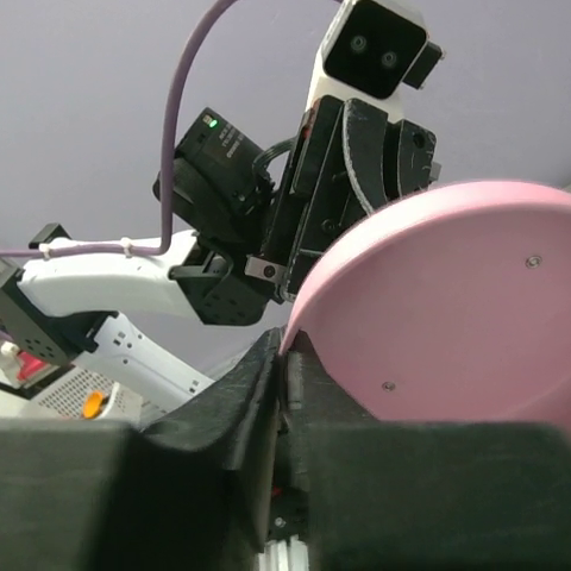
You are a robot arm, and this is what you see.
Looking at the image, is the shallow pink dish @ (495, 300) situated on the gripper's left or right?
Right
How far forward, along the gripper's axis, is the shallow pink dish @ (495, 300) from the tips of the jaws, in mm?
9 millimeters
